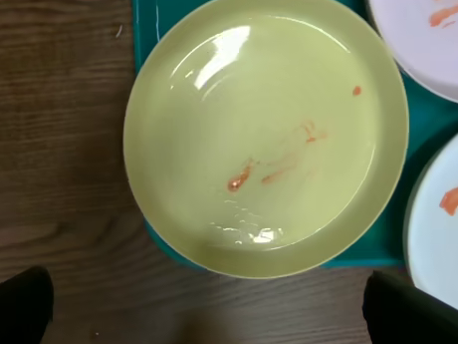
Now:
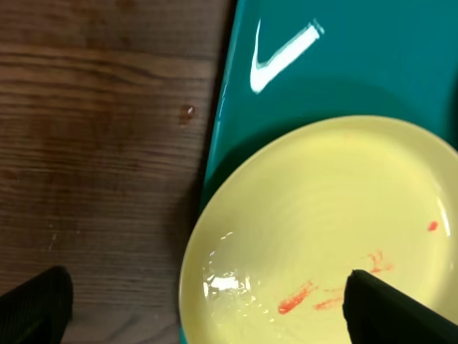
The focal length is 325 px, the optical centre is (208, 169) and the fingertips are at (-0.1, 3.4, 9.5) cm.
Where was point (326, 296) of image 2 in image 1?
[269, 170]
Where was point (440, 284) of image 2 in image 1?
[376, 146]
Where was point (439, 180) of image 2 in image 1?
[350, 45]
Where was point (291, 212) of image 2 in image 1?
[217, 94]
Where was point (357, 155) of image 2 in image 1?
[268, 31]
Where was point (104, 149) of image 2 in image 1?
[55, 74]
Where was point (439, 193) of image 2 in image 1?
[354, 58]
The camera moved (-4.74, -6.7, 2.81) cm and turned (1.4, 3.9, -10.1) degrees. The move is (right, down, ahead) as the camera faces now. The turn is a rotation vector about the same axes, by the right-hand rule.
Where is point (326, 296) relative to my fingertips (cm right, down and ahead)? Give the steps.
Same point in image 1: (269, 170)
Lens distortion: small
Without the rotation = (269, 170) rotated by (-1.4, -3.9, 10.1) degrees = (245, 187)
Shift in y = 187 - 296 = -109 px
Pixels from centre = 187 - 169 = 18 px
Depth = (focal length * move down - pixels from centre * move ahead) / shift = (325 * (-6.7) - 18 * 2.81) / (-109) = (-2177.5 - 50.58) / (-109) = -2228.08 / (-109) = 20.4 cm
Right of the camera = (x - centre x) * depth / focal length = (326 - 208) * 20.4 / 325 = 7.4 cm
Down from the camera = (y - centre y) * depth / focal length = (296 - 169) * 20.4 / 325 = 8.0 cm
Offset = (right, down, depth) - fingertips = (7.4, 8.0, 20.4) - (-0.1, 3.4, 9.5) = (7.5, 4.6, 10.9) cm
Would closing now pinch that exact spot? no
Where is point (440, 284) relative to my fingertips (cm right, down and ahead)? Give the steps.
Same point in image 1: (376, 146)
Lens distortion: small
Without the rotation = (376, 146) rotated by (-1.4, -3.9, 10.1) degrees = (350, 181)
Shift in y = 181 - 284 = -103 px
Pixels from centre = 181 - 169 = 12 px
Depth = (focal length * move down - pixels from centre * move ahead) / shift = (325 * (-6.7) - 12 * 2.81) / (-103) = (-2177.5 - 33.72) / (-103) = -2211.22 / (-103) = 21.5 cm
Right of the camera ~ 15.6 cm
Down from the camera ~ 7.7 cm
Offset = (right, down, depth) - fingertips = (15.6, 7.7, 21.5) - (-0.1, 3.4, 9.5) = (15.7, 4.3, 12.0) cm
Would closing now pinch that exact spot? no
